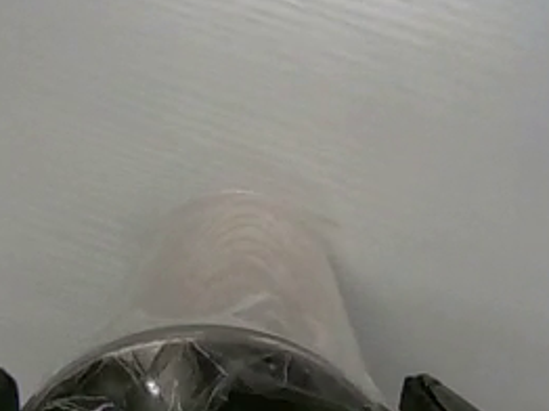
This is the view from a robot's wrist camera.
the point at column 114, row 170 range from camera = 298 millimetres
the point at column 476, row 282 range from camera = 297 millimetres
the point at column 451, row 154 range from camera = 292 millimetres
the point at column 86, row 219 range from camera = 300 millimetres
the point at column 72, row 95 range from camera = 295 millimetres
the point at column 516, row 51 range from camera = 286 millimetres
